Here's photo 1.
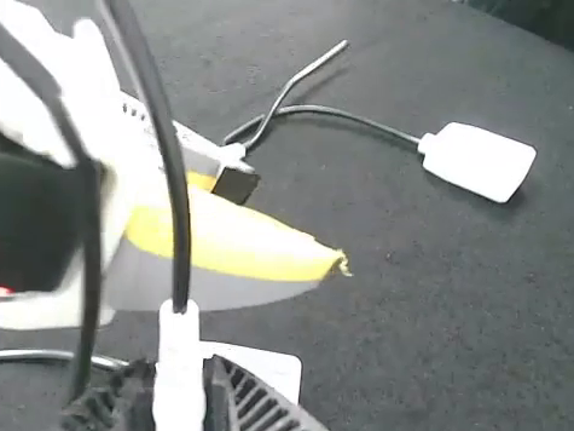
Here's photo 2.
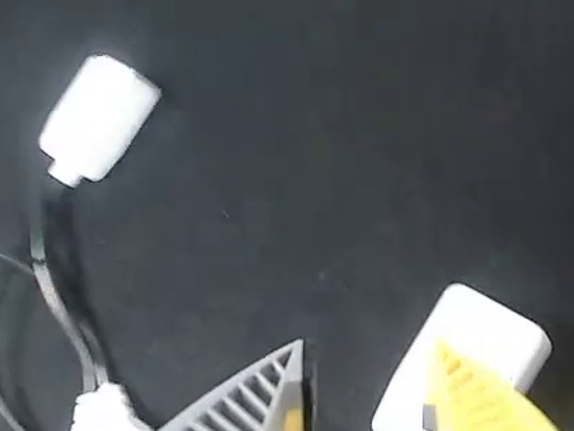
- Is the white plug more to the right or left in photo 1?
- Right
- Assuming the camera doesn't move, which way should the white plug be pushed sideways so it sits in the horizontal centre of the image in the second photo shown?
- Right
